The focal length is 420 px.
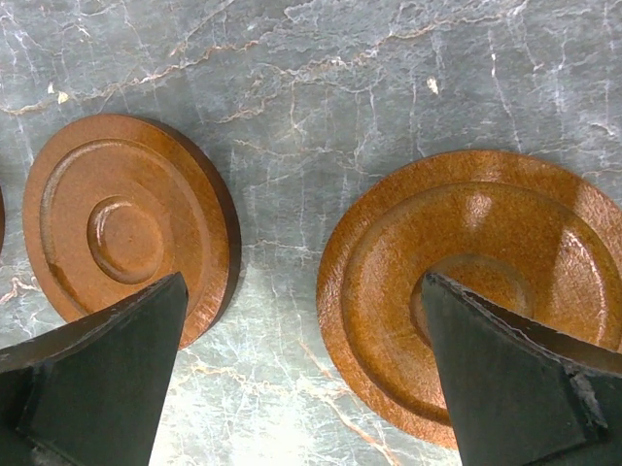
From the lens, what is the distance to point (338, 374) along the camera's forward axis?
0.578ft

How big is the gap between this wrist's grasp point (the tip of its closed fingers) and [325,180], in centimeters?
4.0

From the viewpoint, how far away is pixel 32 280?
0.711ft

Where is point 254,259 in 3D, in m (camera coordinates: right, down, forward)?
(-0.024, 0.011, 0.177)

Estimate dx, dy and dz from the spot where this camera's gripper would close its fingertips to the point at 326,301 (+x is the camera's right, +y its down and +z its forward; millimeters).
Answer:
(9, 9, 12)

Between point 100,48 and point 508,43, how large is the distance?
0.161m

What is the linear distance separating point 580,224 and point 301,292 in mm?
101

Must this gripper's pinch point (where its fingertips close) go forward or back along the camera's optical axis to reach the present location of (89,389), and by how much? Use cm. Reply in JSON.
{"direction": "back", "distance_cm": 6.6}

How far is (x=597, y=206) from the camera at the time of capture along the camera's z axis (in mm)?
129

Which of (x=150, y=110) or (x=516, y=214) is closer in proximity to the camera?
(x=516, y=214)

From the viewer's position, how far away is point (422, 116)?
0.147 meters

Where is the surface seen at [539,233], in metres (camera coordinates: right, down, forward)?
(0.074, 0.000, 0.136)

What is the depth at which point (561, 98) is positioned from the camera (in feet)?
0.440

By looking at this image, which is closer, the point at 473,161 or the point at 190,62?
the point at 473,161

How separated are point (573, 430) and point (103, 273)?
18.7 cm

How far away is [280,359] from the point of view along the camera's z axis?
7.19 inches

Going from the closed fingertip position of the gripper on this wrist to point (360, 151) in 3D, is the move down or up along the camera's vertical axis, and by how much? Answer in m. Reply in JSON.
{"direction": "up", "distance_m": 0.047}

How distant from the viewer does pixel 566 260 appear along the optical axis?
0.135 meters

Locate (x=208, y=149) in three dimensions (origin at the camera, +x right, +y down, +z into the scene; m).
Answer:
(-0.043, -0.034, 0.173)

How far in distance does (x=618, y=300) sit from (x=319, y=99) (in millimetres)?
120

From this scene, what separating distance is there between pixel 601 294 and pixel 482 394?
2.52 inches

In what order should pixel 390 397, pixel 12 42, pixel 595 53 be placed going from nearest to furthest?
pixel 595 53
pixel 390 397
pixel 12 42

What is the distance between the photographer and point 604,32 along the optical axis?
128mm

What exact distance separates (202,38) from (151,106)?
0.036 metres

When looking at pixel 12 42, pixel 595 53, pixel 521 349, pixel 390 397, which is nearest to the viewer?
pixel 521 349

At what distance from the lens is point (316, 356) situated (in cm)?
17.7
